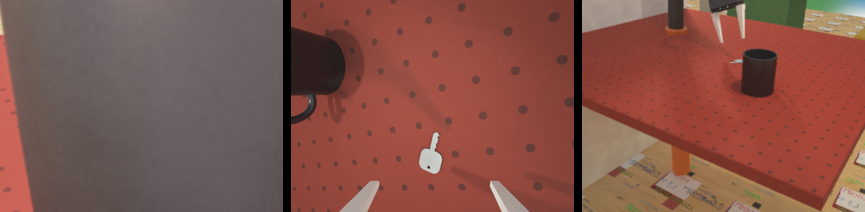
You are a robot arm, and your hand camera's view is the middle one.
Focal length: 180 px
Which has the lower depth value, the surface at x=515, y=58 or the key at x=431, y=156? The surface at x=515, y=58
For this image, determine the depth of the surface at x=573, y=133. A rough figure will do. 161 mm
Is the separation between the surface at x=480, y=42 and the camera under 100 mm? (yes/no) No
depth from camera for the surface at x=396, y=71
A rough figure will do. 225 mm
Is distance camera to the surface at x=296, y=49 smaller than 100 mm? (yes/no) No
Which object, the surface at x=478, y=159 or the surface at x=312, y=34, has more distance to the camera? The surface at x=312, y=34
